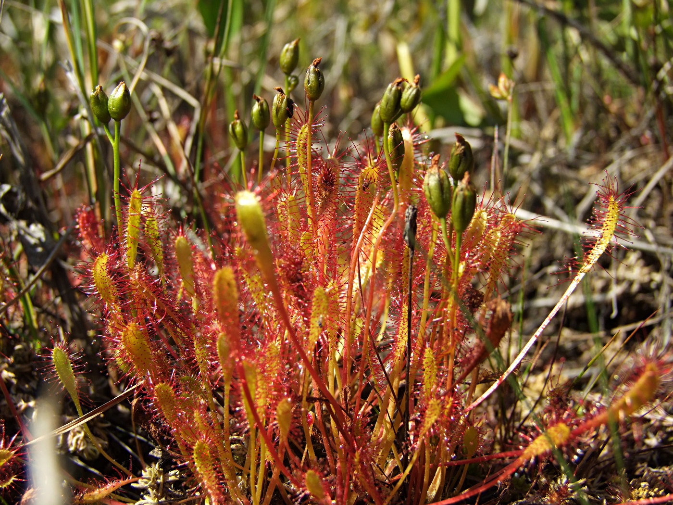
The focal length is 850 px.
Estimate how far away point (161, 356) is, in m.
0.155
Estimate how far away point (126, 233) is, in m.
0.155
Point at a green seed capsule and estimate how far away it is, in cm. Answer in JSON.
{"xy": [437, 188], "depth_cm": 13.3}
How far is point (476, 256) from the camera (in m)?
0.151
